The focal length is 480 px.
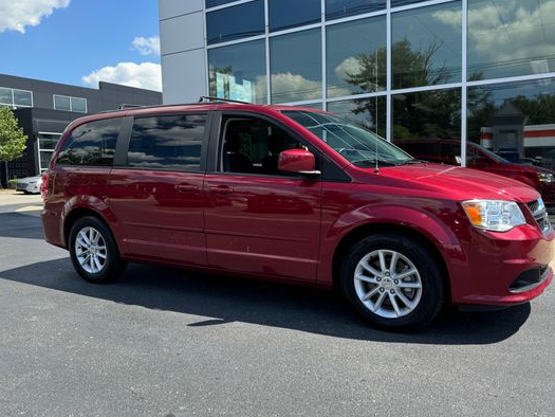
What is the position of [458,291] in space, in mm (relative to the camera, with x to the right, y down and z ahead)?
(1331, 611, 3512)

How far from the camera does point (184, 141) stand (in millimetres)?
4716

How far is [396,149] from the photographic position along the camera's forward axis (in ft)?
16.6

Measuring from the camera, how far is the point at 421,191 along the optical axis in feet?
11.8

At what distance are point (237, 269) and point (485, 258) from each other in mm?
2113

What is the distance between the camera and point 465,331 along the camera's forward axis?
3.76 m

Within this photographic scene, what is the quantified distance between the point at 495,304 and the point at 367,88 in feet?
24.6

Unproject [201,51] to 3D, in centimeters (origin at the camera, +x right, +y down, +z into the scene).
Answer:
(-195, -403, 1226)

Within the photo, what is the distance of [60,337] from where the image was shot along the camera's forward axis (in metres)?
3.81

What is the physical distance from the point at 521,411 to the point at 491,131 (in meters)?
7.28

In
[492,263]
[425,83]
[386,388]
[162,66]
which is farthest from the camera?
[162,66]

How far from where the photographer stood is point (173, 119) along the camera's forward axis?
4847 millimetres

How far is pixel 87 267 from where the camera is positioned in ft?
17.9

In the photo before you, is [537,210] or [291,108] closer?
[537,210]

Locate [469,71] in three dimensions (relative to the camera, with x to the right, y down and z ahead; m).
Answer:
(3.65, -2.60, 9.08)

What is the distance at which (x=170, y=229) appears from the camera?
186 inches

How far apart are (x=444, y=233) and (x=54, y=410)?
2.79 metres

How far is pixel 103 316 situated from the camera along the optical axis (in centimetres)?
429

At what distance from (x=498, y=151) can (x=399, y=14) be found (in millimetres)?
3413

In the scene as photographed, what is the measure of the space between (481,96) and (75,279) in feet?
25.1

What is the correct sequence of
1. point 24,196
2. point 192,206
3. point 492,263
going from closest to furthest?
point 492,263 → point 192,206 → point 24,196

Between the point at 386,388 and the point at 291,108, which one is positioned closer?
the point at 386,388

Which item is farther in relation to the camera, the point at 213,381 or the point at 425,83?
the point at 425,83
